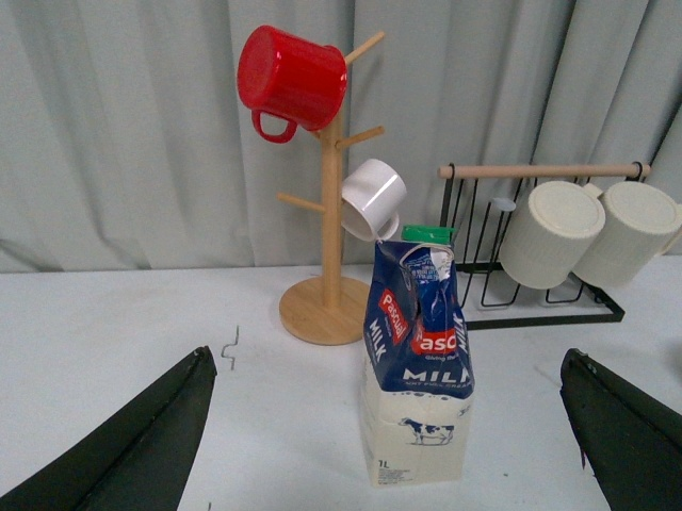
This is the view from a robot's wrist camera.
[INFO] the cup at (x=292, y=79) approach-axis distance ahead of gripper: 28.3 centimeters
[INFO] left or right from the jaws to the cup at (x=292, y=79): left
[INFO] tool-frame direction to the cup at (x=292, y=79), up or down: up
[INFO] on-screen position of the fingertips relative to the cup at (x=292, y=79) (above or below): below
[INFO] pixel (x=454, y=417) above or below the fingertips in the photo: below
